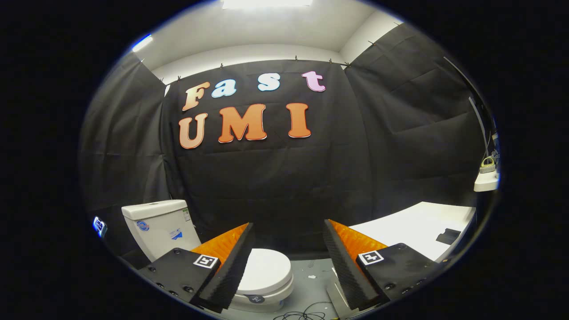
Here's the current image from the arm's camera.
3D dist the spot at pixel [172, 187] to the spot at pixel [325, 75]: 78.0 in.
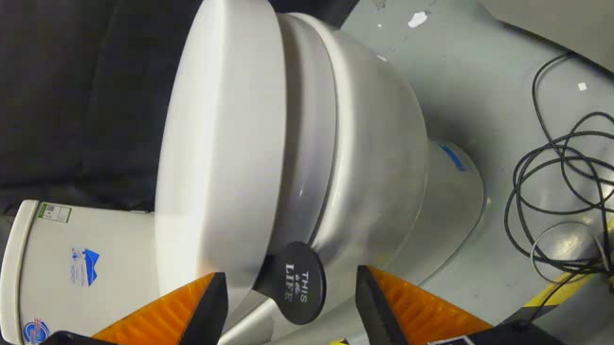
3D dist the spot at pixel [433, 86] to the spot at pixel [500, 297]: 20.6 in.
